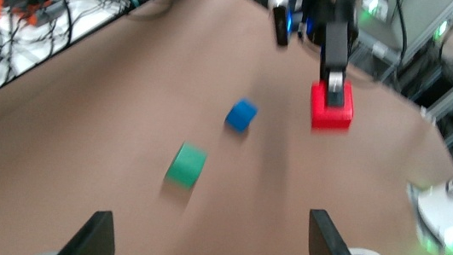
Question: Which sideways nudge to the red block at x=326, y=118 is the risky one with the blue block at x=242, y=113 nearby, right or left from the camera's view?
Answer: left

Question: With zero at the image's left edge, would a horizontal ruler reading at the red block at x=326, y=118 exceed one at the blue block at x=242, y=113?
Answer: yes

Question: If the red block at x=326, y=118 and the blue block at x=242, y=113 swapped places, would the red block at x=326, y=118 look smaller to the camera afterward?
Answer: yes

